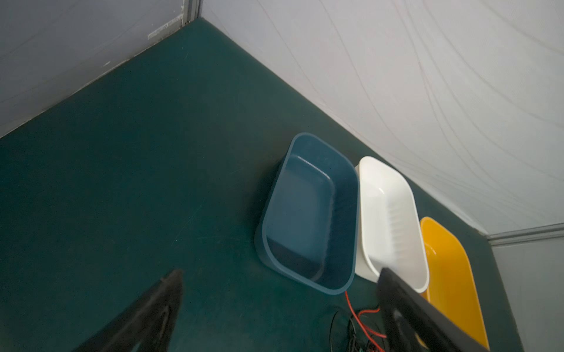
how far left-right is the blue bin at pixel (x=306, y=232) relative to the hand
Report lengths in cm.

right 5.6 cm

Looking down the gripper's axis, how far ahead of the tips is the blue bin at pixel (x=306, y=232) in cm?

approx. 21.4 cm

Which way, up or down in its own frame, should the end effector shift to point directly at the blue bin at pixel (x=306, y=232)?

down

